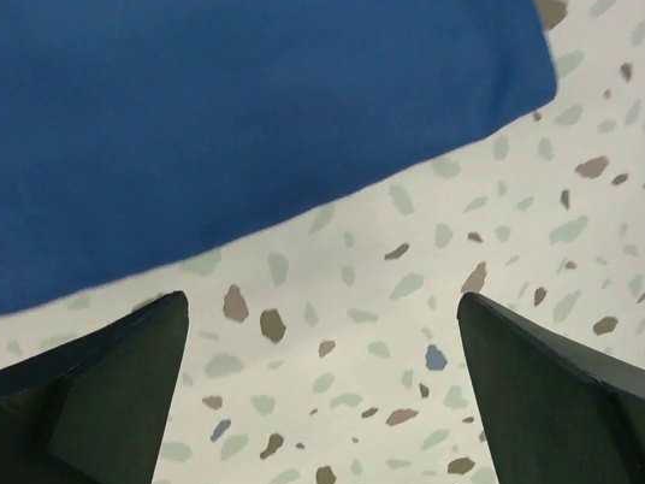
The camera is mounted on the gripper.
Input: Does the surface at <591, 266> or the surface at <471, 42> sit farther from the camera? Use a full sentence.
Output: Checking the surface at <591, 266> against the surface at <471, 42>, the farther from the camera turns out to be the surface at <591, 266>.
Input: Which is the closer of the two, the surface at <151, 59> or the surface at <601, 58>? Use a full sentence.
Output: In the depth comparison of the surface at <151, 59> and the surface at <601, 58>, the closer one is the surface at <151, 59>.
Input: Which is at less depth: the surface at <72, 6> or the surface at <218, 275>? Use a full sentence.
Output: Between the surface at <72, 6> and the surface at <218, 275>, the lens is nearest to the surface at <72, 6>.
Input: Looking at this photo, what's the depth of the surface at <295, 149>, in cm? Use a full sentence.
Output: In camera coordinates, the surface at <295, 149> has a depth of 21.1 cm.
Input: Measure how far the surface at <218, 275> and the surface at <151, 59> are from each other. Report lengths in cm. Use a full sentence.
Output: The vector from the surface at <218, 275> to the surface at <151, 59> has a length of 9.8 cm.
